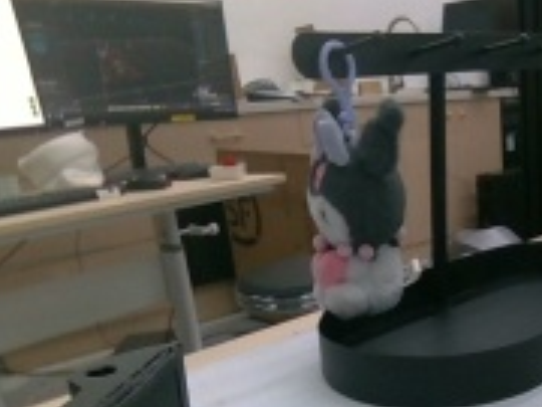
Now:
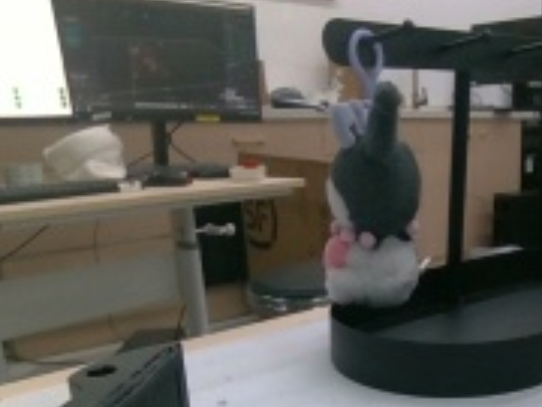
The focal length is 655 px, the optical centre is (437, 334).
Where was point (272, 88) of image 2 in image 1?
[245, 82]
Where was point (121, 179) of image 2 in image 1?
[100, 186]
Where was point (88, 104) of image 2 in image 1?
[60, 110]
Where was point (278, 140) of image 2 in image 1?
[255, 133]
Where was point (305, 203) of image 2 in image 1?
[287, 197]
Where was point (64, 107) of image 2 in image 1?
[35, 116]
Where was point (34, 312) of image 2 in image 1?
[22, 325]
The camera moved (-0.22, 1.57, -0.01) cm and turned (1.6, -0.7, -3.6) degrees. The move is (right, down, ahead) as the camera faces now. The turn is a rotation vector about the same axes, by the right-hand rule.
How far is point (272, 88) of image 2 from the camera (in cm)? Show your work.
Match in image 1: (245, 82)
Lens distortion: small
Without the rotation = (245, 82) rotated by (-1.6, 0.7, 3.6) degrees = (271, 92)
Disparity in y = 92 − 88 = 4 px, too small to triangulate
Estimated depth ≈ 274.4 cm
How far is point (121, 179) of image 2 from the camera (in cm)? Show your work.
Match in image 1: (100, 186)
Lens distortion: small
Without the rotation = (100, 186) rotated by (-1.6, 0.7, 3.6) degrees = (121, 186)
Disparity in y = 186 − 179 = 7 px, too small to triangulate
Estimated depth ≈ 162.1 cm
